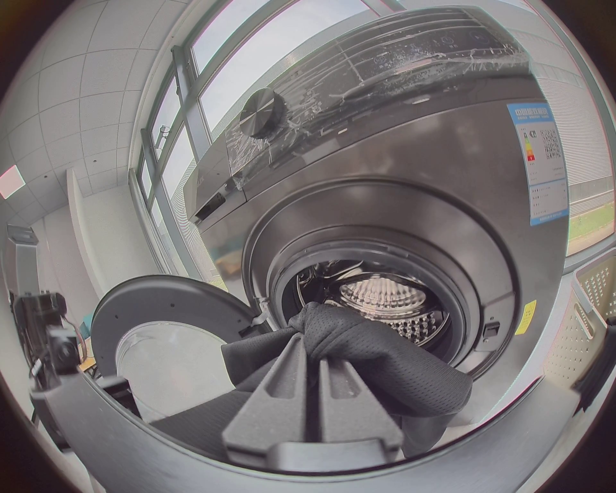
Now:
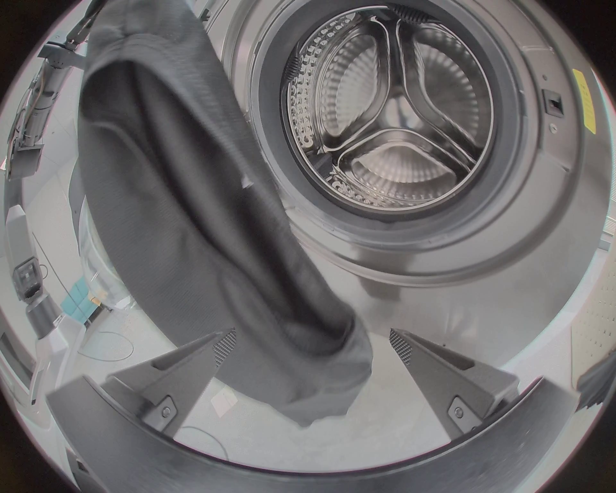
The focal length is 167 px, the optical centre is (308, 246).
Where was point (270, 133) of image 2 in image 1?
[288, 316]
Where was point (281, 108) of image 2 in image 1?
[294, 292]
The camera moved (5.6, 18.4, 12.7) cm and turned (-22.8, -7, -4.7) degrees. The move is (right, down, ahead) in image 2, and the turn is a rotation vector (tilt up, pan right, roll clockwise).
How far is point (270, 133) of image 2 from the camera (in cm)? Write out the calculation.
Match in image 1: (288, 316)
Lens distortion: too large to triangulate
Depth by eye ≈ 22.9 cm
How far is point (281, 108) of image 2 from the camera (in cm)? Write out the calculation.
Match in image 1: (294, 292)
Lens distortion: too large to triangulate
Depth by eye ≈ 22.5 cm
